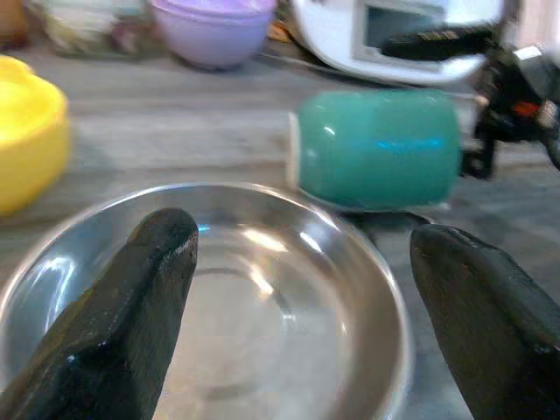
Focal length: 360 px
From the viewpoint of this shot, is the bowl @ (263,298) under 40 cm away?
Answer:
yes
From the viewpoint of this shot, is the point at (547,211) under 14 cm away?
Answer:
no
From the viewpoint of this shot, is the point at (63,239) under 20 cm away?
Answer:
yes
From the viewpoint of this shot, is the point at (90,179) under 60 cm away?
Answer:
yes
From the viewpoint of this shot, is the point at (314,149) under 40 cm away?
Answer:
yes
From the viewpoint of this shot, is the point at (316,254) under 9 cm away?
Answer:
no
